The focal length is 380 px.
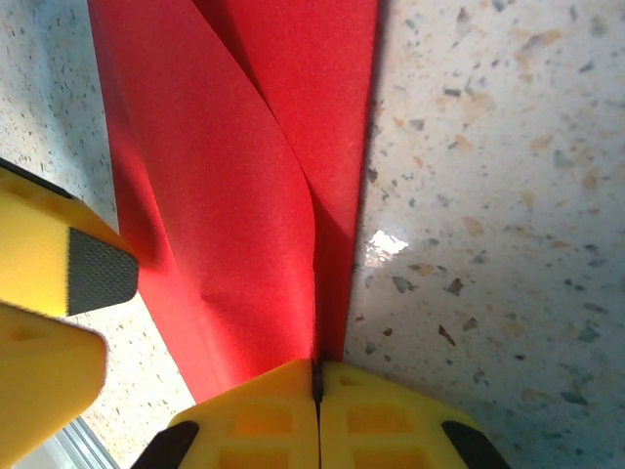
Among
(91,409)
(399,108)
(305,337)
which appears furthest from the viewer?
(91,409)

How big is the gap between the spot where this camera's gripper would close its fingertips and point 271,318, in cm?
1.9

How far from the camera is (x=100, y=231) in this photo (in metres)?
0.12

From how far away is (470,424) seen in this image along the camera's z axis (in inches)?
2.52

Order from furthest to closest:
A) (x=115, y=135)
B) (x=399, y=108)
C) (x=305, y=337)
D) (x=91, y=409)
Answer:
(x=91, y=409) → (x=115, y=135) → (x=305, y=337) → (x=399, y=108)

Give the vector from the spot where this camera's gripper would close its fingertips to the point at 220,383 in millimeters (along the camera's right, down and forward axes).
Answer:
(-31, 11, 27)

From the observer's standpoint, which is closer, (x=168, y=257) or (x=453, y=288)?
(x=453, y=288)

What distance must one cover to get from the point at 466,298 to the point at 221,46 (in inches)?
2.66

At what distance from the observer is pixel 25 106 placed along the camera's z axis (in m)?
0.15

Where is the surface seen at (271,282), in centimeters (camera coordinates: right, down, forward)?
(-1.0, 1.0, 9.0)

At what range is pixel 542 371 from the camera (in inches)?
2.41

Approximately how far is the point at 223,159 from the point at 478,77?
54 mm

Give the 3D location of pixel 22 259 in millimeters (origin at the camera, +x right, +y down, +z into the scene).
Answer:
(-84, 6, 109)

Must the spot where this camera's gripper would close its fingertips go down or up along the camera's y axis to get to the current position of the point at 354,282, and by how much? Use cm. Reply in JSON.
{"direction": "up", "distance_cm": 2.5}

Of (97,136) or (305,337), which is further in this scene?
(97,136)

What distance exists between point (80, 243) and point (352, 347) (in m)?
0.09

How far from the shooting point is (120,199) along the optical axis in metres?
0.13

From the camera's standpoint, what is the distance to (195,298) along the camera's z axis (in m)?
0.11

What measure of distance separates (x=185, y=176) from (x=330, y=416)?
0.214 feet

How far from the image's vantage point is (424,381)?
3.00 inches

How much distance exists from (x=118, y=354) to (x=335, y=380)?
14.0 centimetres

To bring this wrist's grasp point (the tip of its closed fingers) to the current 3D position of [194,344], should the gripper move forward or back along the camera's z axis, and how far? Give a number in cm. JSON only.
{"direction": "forward", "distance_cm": 3.3}

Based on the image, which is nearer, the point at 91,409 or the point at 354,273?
the point at 354,273

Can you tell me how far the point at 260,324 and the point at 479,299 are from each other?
55 millimetres

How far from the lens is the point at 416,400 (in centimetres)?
6.9

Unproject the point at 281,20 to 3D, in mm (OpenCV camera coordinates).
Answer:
(-6, -39, 67)

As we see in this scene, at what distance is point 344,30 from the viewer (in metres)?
0.06
